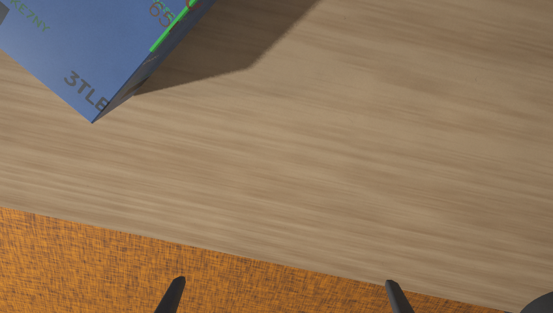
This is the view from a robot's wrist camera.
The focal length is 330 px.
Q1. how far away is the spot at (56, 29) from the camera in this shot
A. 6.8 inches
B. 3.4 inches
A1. A.

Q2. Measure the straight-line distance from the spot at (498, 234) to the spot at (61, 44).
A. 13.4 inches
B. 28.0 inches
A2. A.

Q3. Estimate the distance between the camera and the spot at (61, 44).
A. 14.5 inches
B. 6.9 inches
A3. B.

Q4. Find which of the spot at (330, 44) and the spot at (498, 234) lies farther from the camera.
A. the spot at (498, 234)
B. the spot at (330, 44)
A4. A.

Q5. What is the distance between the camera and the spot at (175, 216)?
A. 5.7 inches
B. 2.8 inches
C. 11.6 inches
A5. C.

